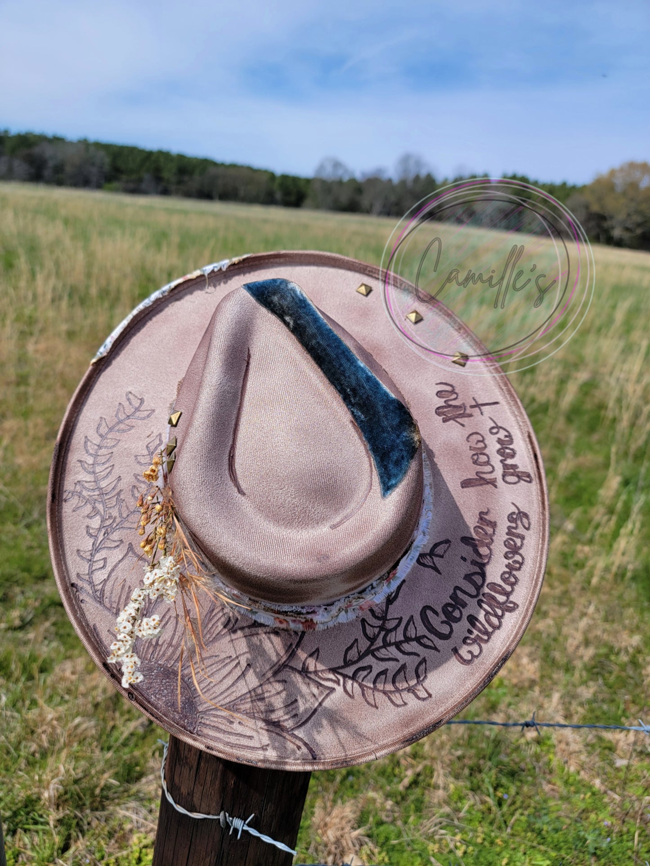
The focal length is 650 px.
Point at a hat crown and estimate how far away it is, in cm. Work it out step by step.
Location: (293, 451)
Opposite edges: (251, 285), (329, 599)
Size in the image = sqrt((329 - 251)^2 + (599 - 285)^2) = 324 px
True size ≈ 21.4 cm
Depth = focal length * true size / size in the image = 650 * 21.4 / 324 = 42.9 cm
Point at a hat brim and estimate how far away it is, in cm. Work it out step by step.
Location: (360, 654)
Opposite edges: (75, 397), (505, 661)
Size in the image = sqrt((505 - 75)^2 + (661 - 397)^2) = 505 px
True size ≈ 38.1 cm
Depth = focal length * true size / size in the image = 650 * 38.1 / 505 = 49.0 cm
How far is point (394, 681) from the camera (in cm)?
45.9
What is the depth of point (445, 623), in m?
0.478
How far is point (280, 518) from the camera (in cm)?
41.4
